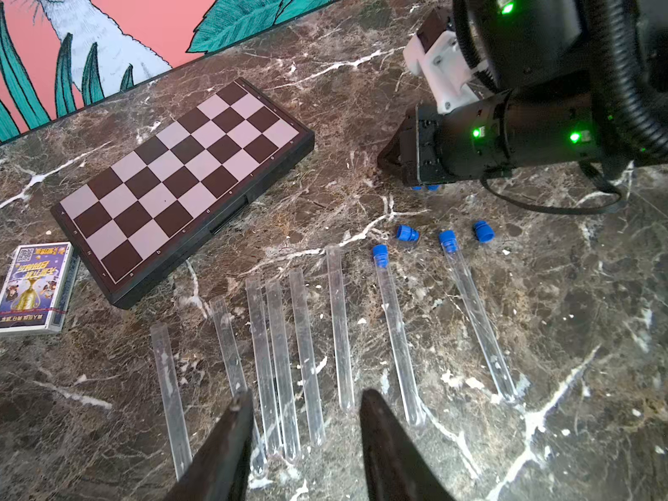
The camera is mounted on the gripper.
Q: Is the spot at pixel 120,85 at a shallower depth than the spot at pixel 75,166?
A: No
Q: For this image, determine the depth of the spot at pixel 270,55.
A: Approximately 43.6 centimeters
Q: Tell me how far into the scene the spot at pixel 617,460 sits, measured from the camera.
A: Approximately 26.7 centimeters
